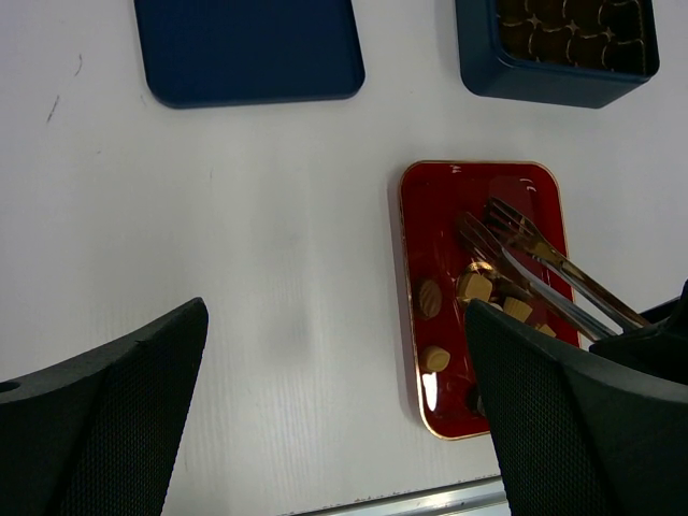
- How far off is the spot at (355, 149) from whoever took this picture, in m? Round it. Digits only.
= 0.38
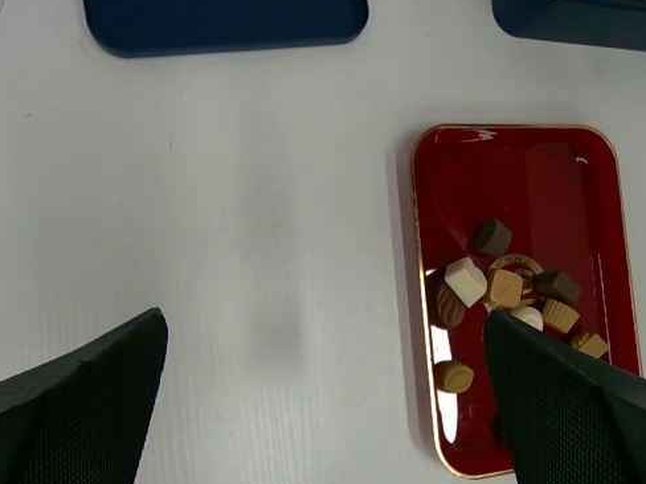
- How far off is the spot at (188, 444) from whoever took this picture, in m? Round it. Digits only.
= 0.32
